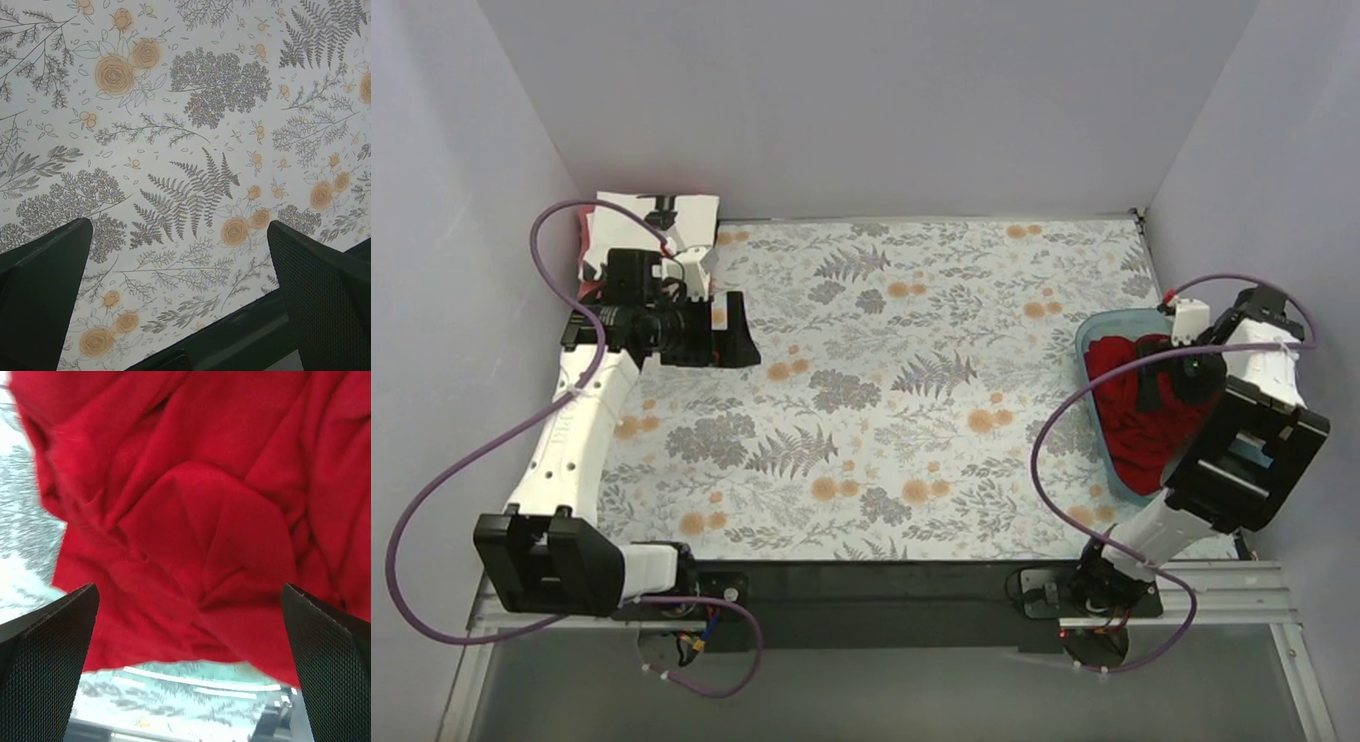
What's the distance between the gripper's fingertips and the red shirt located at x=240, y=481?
around 2.4 in
